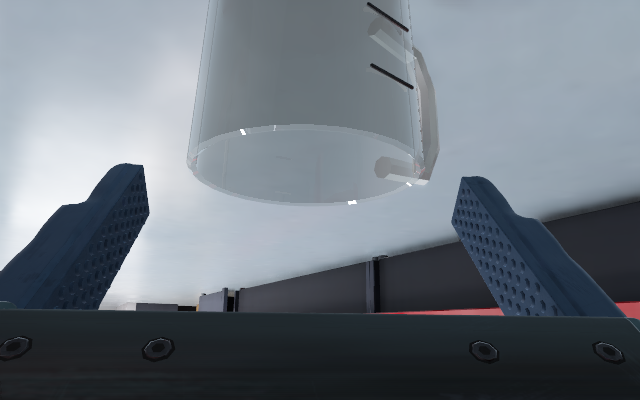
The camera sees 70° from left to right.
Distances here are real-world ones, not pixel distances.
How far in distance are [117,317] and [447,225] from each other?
0.701 metres

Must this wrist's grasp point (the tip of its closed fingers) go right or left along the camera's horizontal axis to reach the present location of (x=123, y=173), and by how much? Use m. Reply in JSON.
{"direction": "left", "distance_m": 0.058}

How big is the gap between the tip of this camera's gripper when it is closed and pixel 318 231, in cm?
62.7

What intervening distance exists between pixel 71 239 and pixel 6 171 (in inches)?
19.01

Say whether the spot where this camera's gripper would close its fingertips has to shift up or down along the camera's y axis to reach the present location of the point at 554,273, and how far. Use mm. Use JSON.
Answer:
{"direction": "down", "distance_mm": 20}

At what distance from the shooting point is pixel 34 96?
0.337m

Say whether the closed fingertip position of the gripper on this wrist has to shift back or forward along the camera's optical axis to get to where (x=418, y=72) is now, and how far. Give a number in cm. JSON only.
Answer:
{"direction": "forward", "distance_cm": 6.1}

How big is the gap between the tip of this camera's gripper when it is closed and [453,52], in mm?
168

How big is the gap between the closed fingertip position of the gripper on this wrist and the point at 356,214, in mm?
510

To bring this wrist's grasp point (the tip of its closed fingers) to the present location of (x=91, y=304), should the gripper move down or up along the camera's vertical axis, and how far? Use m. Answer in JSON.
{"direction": "down", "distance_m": 0.029}

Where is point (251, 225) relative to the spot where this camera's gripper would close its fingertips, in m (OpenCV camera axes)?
(-0.108, 0.044, 0.585)

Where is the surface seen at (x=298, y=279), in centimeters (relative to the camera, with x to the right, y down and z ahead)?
(-6.6, 24.3, 138.6)

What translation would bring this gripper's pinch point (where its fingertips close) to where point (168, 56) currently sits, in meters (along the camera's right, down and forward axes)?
(-0.090, -0.088, 0.121)

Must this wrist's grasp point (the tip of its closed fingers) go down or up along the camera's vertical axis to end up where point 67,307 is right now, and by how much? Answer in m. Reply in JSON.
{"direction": "down", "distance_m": 0.026}

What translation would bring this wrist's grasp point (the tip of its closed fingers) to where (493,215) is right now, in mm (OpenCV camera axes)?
(58, 7, -25)

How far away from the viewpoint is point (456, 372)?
6.8 cm

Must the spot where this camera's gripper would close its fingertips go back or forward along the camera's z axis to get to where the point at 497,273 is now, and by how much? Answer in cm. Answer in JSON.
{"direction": "back", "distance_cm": 3.2}

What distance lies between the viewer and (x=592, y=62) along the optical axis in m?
0.286

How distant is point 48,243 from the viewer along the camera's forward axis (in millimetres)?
111

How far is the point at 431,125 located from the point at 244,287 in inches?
68.48
